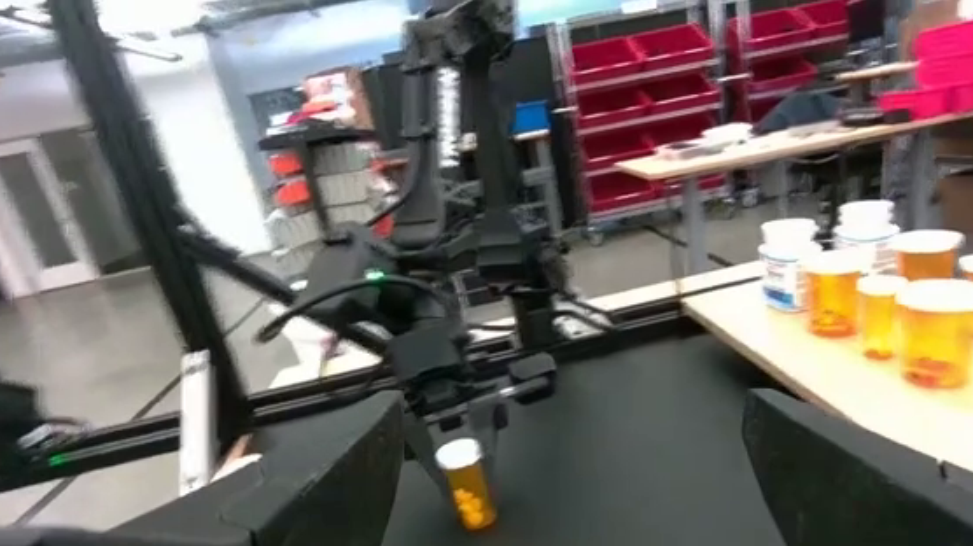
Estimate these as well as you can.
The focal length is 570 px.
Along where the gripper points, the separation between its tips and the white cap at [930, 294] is 26.6 cm.
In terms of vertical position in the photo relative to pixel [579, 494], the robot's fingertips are further up.
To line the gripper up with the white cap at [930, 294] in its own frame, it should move 26.9 cm right and 6.6 cm down.
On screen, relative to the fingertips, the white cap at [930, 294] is higher.
